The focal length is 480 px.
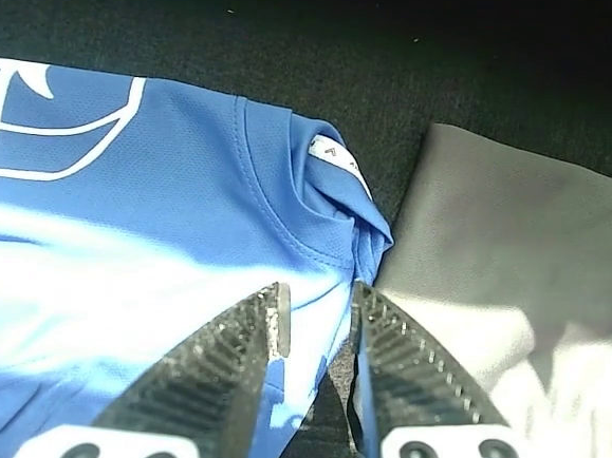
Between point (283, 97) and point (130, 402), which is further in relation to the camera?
point (283, 97)

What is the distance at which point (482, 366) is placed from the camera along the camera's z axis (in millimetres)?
232

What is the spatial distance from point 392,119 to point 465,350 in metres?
0.120

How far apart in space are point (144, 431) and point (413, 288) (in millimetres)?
172

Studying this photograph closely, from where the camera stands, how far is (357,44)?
0.244 meters

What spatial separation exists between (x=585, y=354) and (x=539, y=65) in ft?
0.498

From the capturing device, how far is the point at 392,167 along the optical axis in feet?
0.805

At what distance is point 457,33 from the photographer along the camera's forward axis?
0.250 meters

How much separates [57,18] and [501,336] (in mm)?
263

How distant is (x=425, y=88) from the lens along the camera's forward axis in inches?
9.76

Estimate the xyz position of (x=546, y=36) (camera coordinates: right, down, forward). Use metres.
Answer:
(0.129, -0.103, 0.257)

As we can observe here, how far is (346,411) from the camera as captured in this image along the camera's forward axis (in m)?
0.241

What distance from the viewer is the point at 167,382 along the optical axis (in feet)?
0.309

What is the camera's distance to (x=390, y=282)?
0.235 metres

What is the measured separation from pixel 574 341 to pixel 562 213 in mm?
65

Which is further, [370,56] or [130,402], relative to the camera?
[370,56]

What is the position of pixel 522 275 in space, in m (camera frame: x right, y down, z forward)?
(0.108, 0.023, 0.241)

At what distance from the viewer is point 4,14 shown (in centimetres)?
22.6

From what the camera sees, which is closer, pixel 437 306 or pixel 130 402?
pixel 130 402

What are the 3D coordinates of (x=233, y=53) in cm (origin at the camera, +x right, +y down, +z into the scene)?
(-3.6, -8.7, 23.7)

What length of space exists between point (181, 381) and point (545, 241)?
0.694 ft
